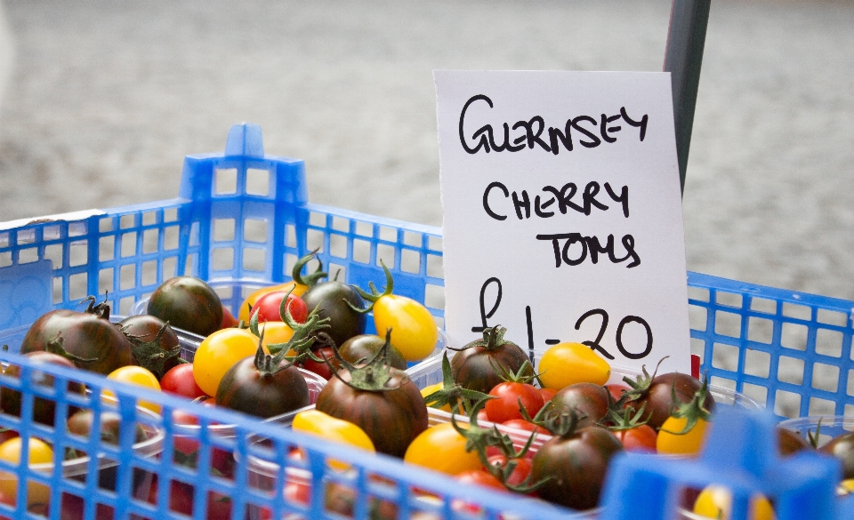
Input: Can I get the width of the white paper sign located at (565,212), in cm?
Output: 11.6 cm.
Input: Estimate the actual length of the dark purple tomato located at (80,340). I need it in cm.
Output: 4.2 cm.
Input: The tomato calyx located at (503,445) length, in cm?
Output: 3.9 cm.
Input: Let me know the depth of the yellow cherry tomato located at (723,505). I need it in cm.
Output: 47.2 cm.
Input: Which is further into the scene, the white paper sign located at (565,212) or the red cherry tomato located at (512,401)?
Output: The white paper sign.
